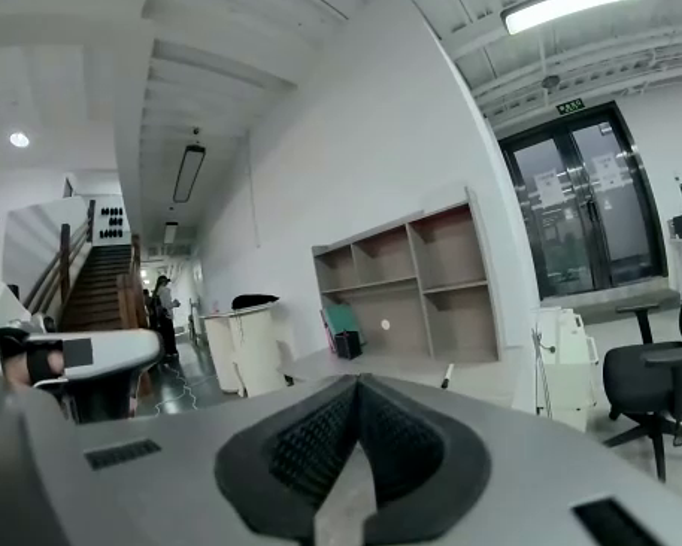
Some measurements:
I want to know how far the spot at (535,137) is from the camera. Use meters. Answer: 2.20
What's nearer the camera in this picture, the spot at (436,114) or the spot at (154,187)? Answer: spot at (436,114)
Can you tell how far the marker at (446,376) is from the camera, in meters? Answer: 0.62
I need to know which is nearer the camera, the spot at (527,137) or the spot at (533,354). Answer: spot at (533,354)
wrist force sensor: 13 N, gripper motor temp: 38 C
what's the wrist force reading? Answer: 13 N
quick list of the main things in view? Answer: gripper, shelf unit, desk, staircase, person, glass doors, office chair, ceiling lights
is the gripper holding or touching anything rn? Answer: It doesn't appear to be holding anything; the dark fingertips just meet at the front.
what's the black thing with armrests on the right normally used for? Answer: sitting on
